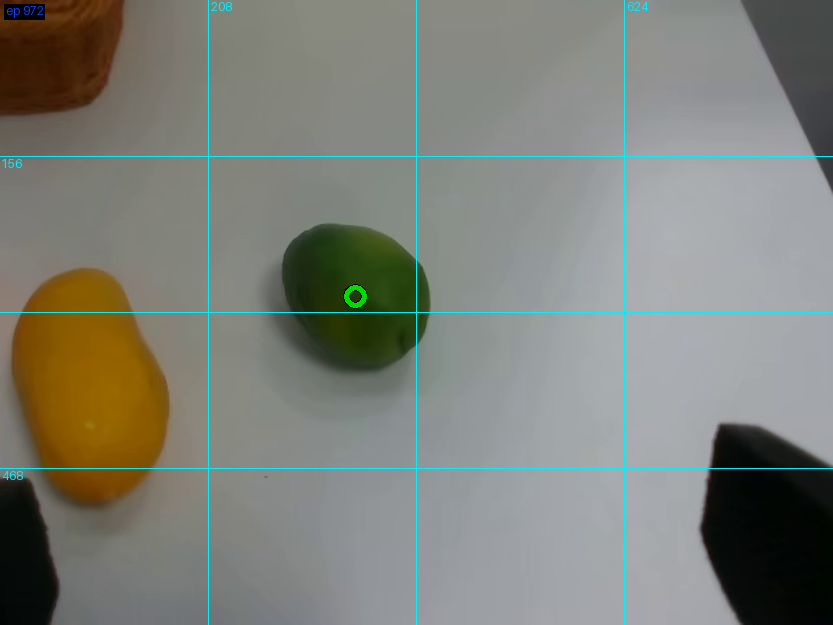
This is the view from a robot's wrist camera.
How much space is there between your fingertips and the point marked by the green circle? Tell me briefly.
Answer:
Around 17.6 centimeters to the point marked by the green circle.
